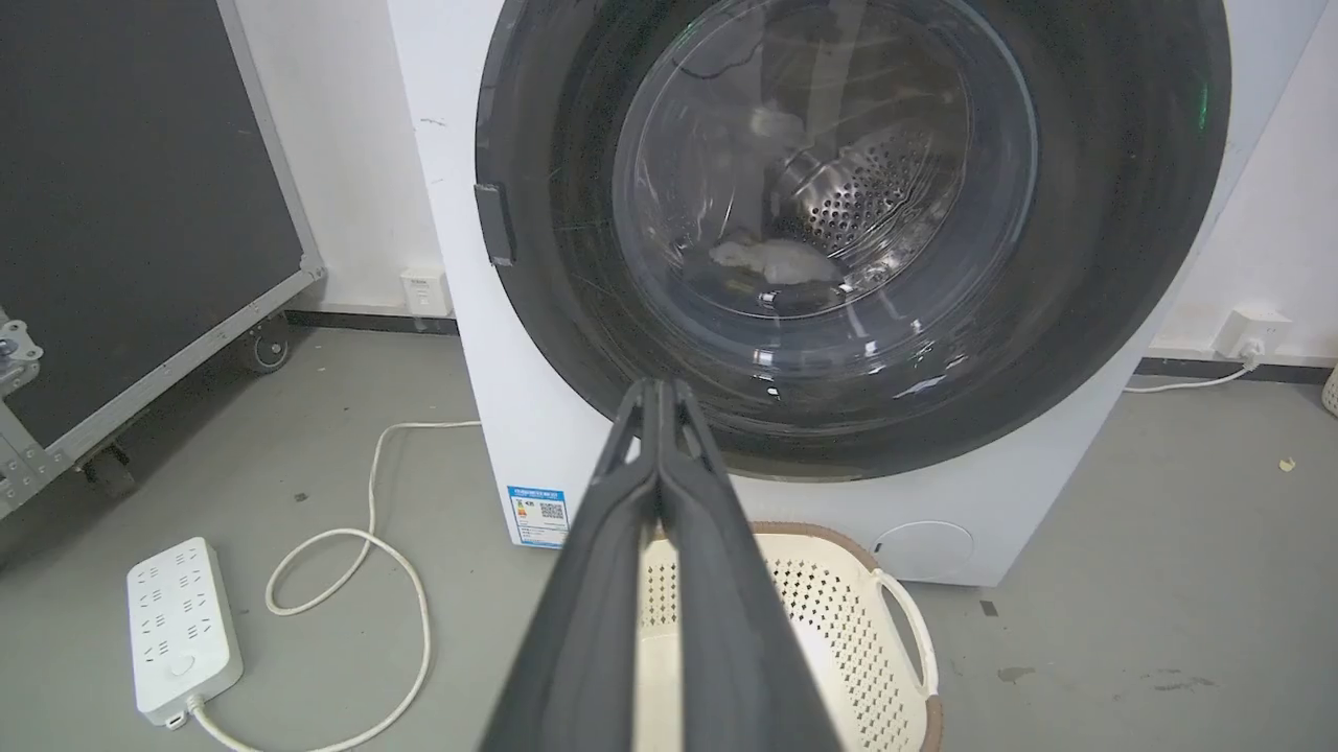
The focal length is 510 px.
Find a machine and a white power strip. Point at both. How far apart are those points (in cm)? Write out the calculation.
Machine: pixel (848, 210), depth: about 41.5 cm
White power strip: pixel (183, 640), depth: about 56.2 cm
Gap across the image: about 83.4 cm
Depth gap = 56.2 - 41.5 = 14.7 cm
Total distance = sqrt(gap across the image^2 + depth gap^2) = sqrt(83.4^2 + 14.7^2) = 84.7 cm
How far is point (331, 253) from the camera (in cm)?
109.2
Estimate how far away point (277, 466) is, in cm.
84.0
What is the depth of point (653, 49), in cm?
34.1
